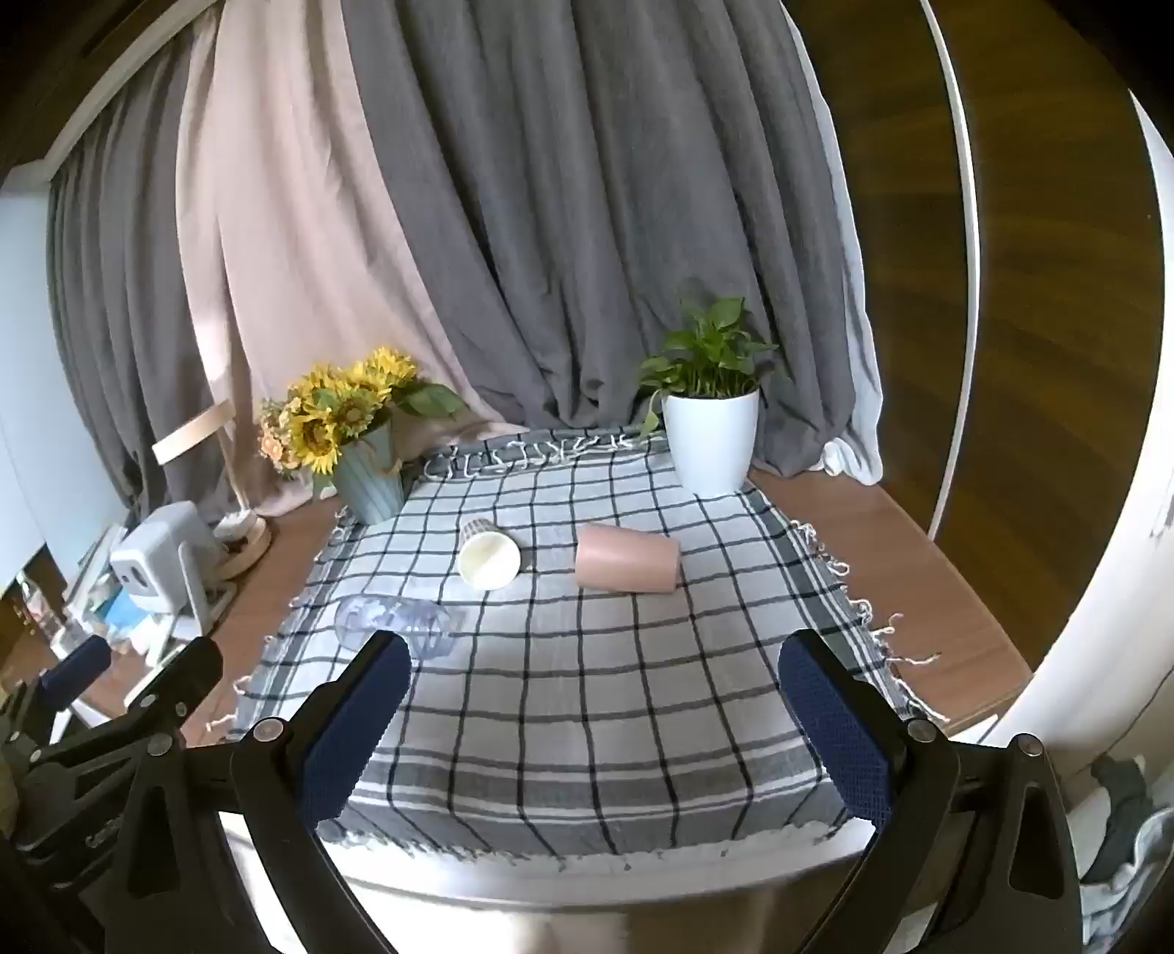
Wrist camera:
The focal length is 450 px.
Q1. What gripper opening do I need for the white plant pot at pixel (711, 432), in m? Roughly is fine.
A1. 0.12 m

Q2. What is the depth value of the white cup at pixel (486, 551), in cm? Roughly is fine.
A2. 52 cm

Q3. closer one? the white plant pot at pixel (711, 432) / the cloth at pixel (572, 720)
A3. the cloth

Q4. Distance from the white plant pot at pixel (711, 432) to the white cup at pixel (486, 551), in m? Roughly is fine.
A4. 0.33 m

